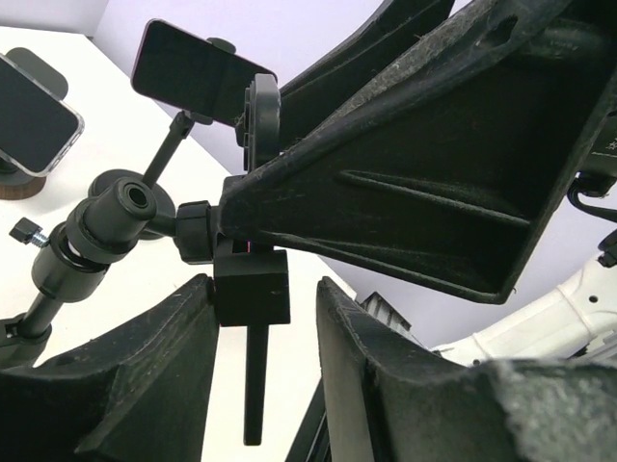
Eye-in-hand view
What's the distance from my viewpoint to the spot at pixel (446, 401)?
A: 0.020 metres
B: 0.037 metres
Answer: B
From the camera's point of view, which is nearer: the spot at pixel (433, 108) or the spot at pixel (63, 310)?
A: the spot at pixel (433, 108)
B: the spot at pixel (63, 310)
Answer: A
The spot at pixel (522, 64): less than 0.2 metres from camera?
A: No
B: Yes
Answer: B
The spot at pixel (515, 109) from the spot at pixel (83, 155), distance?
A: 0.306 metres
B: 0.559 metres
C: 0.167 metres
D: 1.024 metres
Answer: B
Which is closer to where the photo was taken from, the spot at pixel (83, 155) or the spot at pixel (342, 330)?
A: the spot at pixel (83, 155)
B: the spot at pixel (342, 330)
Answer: B
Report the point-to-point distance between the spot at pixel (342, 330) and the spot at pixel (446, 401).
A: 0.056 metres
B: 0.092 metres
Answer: A
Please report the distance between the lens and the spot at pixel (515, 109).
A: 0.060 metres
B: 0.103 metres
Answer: B
